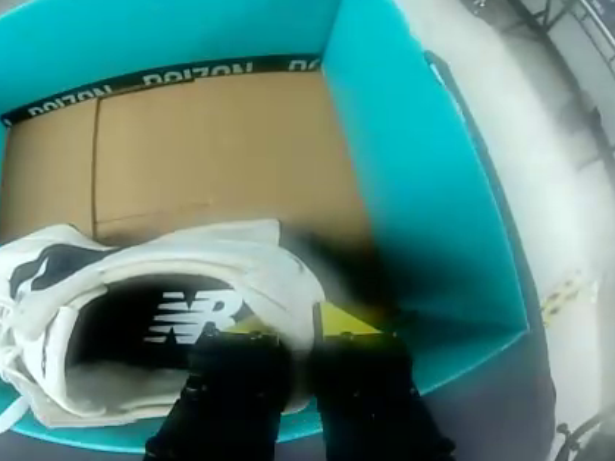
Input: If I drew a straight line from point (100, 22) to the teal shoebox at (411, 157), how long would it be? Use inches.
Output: roughly 10.6 inches
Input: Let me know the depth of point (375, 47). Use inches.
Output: roughly 7.7 inches
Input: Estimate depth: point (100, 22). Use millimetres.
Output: roughly 168 millimetres
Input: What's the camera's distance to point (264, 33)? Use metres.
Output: roughly 0.239 metres
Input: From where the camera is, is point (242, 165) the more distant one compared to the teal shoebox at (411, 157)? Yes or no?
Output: yes
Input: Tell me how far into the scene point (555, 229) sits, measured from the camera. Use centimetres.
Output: roughly 129.4 centimetres
